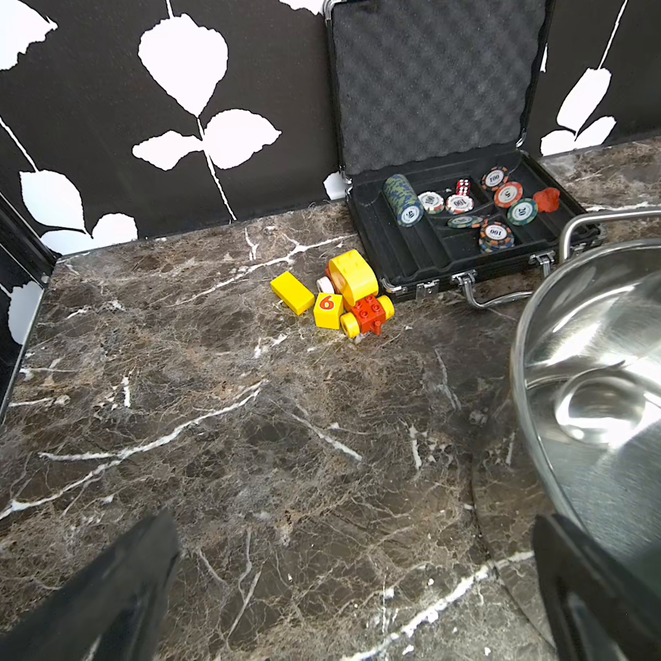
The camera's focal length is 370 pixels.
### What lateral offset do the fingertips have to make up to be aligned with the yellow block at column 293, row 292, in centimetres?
7.5 cm left

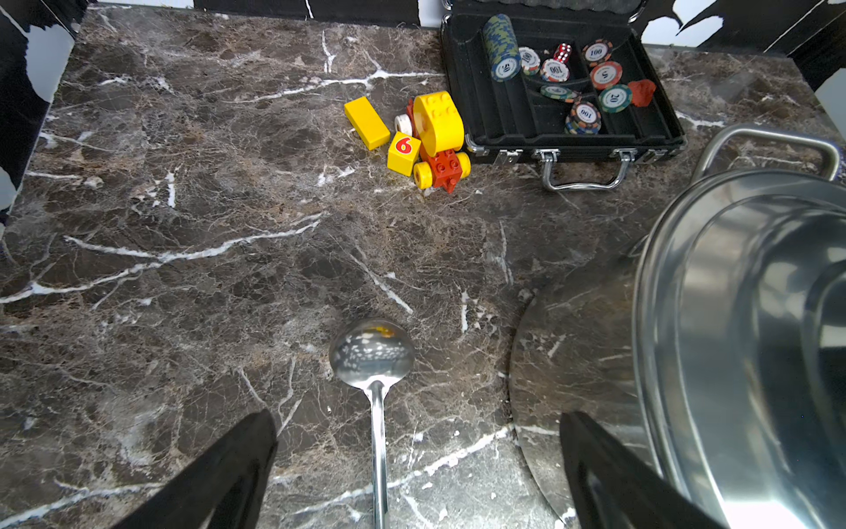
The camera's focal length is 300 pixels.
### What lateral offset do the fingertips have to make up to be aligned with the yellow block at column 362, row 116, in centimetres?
6.2 cm left

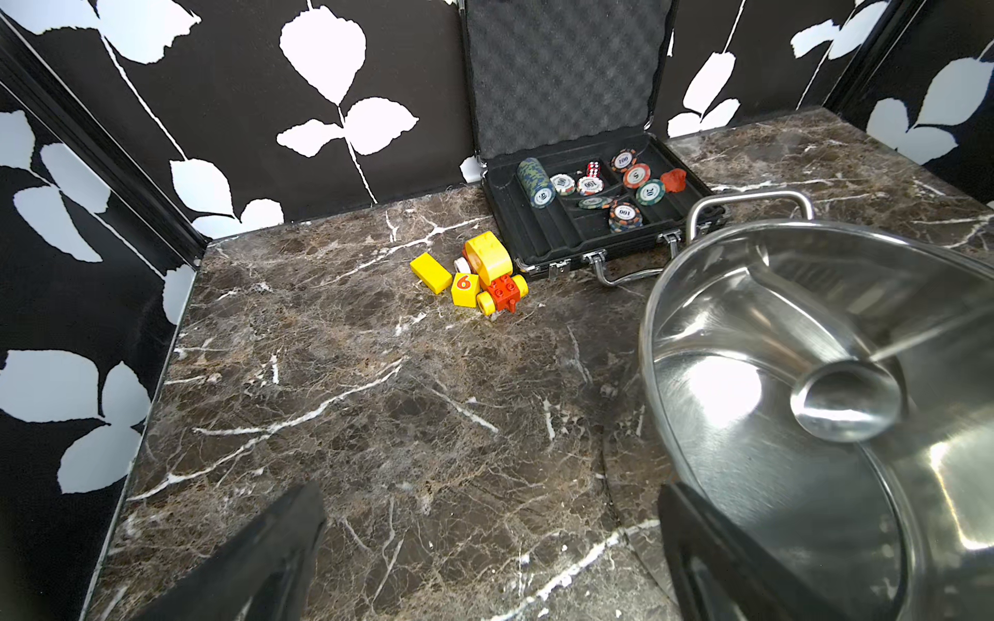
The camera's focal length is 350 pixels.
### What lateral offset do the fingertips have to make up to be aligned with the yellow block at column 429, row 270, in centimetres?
7.8 cm left

